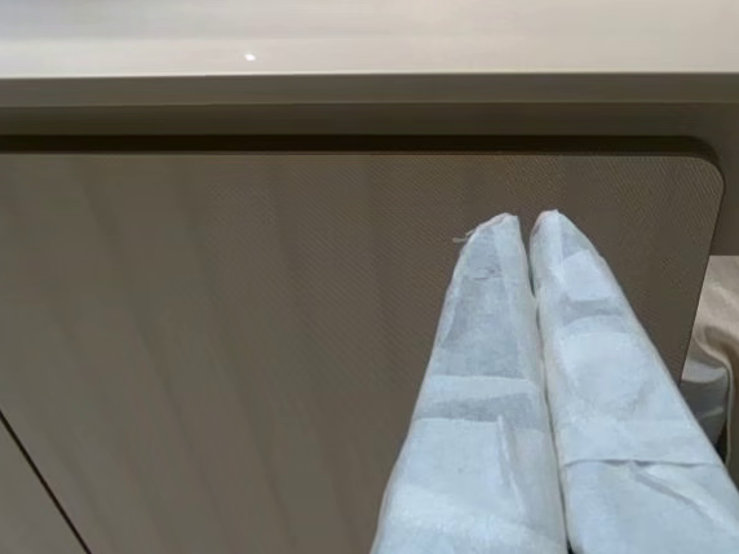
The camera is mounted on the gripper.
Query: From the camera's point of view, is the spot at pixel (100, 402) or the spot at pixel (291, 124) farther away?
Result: spot at pixel (100, 402)
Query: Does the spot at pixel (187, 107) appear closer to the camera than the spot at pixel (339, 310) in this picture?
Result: Yes.
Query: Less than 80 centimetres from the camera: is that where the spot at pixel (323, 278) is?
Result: Yes.
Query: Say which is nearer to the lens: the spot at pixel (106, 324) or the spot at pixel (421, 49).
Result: spot at pixel (421, 49)
